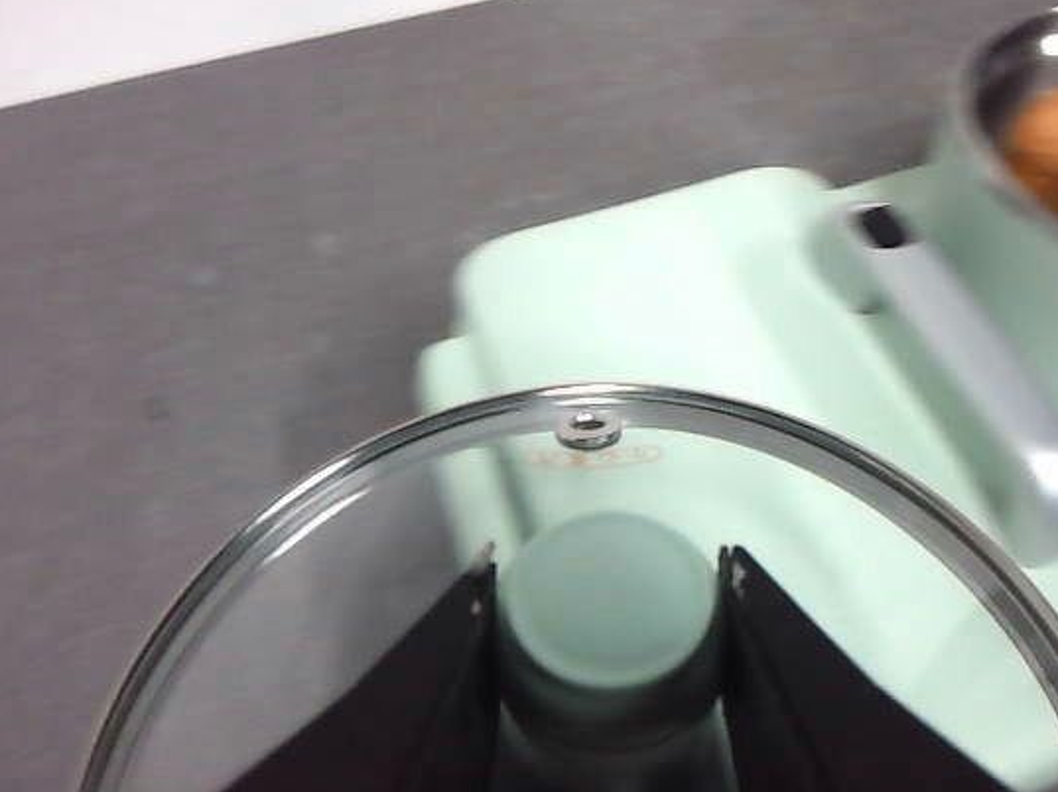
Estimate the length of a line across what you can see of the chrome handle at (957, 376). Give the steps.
Actual size ≈ 3.4 cm
Edges: (925, 399), (1008, 343)
Size in pixels = √((1008 - 925)² + (399 - 343)²) = 100 px
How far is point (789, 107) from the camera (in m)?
0.561
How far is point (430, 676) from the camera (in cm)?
8.8
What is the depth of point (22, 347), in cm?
44.8
